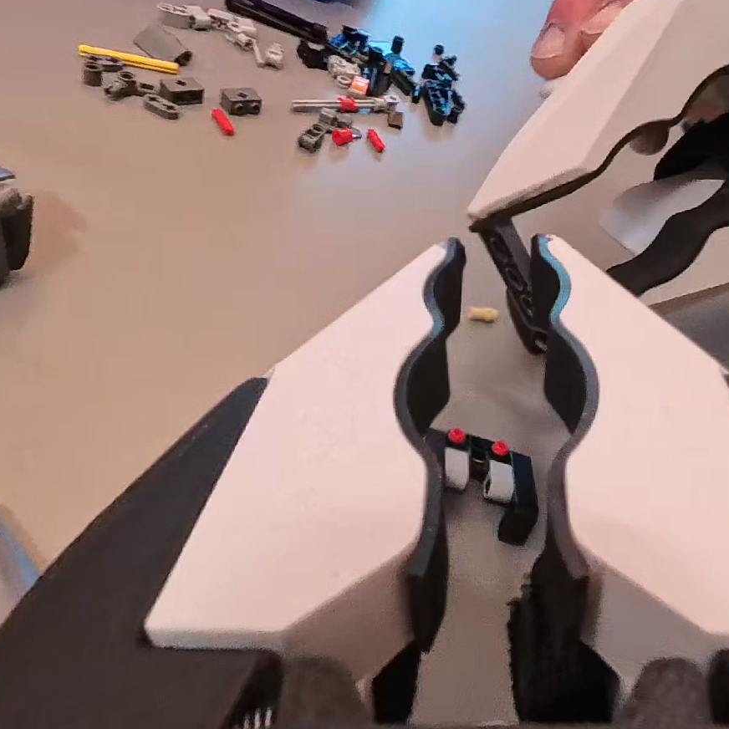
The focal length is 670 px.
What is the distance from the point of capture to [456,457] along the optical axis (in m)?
0.220

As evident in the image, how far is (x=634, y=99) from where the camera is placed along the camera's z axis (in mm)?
132

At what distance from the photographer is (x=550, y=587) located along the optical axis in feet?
0.652

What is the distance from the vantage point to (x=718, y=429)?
0.257ft

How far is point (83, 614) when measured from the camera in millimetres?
73

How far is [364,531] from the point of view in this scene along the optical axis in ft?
0.248

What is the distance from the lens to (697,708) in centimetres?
5.4

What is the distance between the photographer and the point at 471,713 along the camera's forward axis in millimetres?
183

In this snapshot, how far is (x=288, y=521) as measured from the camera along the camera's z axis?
78mm
